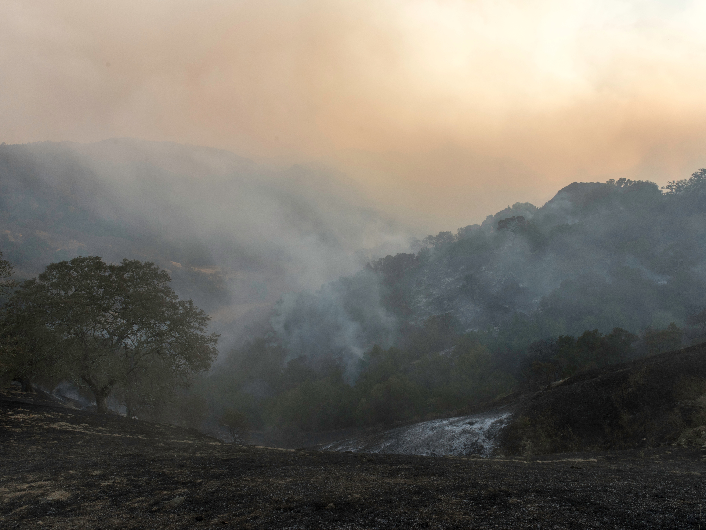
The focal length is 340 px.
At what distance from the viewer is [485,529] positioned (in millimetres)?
6766

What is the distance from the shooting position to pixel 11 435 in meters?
17.4

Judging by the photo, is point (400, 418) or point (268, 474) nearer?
point (268, 474)

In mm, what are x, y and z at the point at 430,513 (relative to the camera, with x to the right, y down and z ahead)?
(1855, 5858, 7870)

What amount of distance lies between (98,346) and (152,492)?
1075 inches

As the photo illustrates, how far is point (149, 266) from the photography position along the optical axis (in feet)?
110

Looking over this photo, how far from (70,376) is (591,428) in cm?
4079

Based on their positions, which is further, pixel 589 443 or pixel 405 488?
pixel 589 443

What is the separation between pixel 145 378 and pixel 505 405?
37430mm

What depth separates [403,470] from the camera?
13818mm

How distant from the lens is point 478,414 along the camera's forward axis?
34670 millimetres

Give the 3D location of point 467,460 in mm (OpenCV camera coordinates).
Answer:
(5872, 9979, 16987)

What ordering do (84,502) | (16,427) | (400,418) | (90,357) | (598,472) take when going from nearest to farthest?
(84,502) < (598,472) < (16,427) < (90,357) < (400,418)

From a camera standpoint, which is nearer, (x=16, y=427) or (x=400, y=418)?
(x=16, y=427)

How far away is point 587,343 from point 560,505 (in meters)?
61.5

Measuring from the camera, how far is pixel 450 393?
69099mm

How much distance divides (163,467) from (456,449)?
23.2m

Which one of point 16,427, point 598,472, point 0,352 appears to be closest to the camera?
point 598,472

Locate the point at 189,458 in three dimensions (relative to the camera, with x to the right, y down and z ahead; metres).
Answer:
(-6.91, 8.28, 14.72)

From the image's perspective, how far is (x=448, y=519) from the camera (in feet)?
24.4

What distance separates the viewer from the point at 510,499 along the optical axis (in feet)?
28.7

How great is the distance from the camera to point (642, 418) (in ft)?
69.1

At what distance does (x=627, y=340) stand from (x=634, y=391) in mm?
41904
